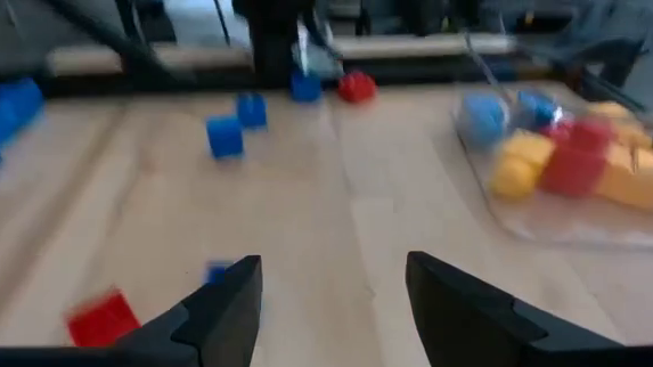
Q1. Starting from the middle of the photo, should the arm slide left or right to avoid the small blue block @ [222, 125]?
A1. right

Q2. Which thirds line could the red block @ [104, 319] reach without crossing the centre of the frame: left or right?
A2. left

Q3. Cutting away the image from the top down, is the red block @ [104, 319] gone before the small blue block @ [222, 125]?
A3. no

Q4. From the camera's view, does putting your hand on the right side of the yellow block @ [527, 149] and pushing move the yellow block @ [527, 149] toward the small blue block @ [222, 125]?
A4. yes

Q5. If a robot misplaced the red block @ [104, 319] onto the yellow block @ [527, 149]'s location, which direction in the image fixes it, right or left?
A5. left

